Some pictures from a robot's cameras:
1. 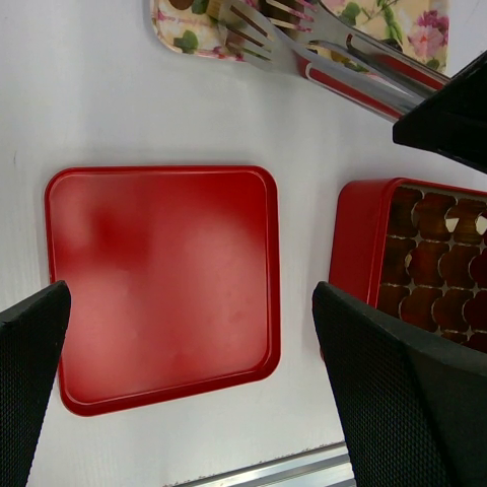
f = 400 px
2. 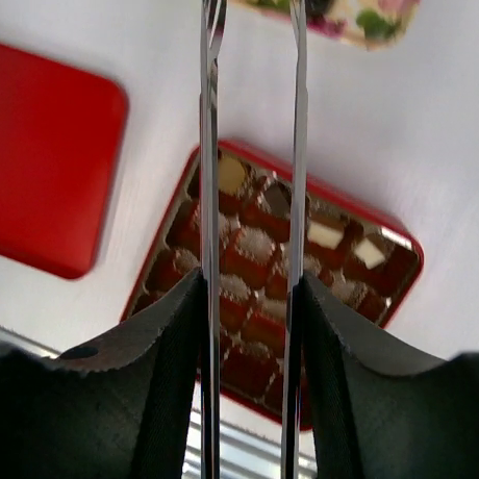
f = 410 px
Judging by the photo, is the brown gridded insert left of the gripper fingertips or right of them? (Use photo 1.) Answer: Right.
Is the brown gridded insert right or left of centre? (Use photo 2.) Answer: Right.
